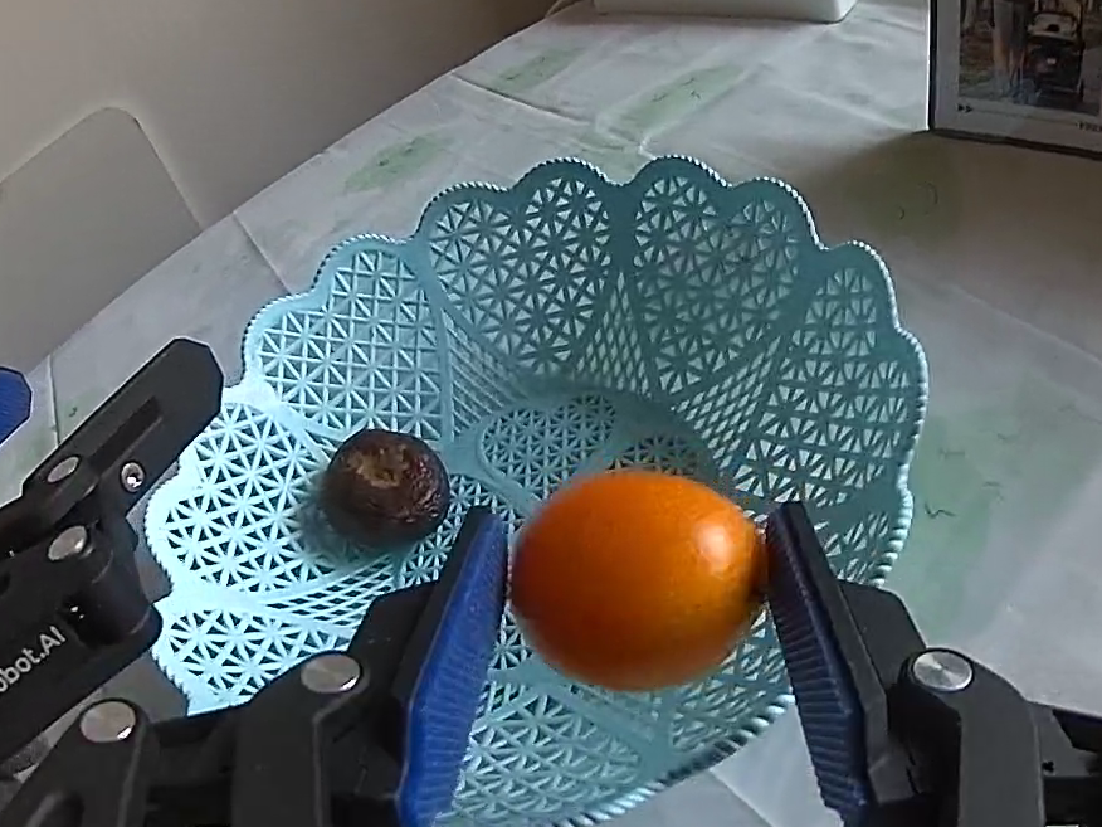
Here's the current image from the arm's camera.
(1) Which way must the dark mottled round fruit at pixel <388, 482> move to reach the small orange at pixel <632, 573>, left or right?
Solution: right
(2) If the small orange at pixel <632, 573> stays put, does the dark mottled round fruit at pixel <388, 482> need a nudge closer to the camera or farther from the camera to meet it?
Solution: closer
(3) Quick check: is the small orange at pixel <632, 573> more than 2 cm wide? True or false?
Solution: True
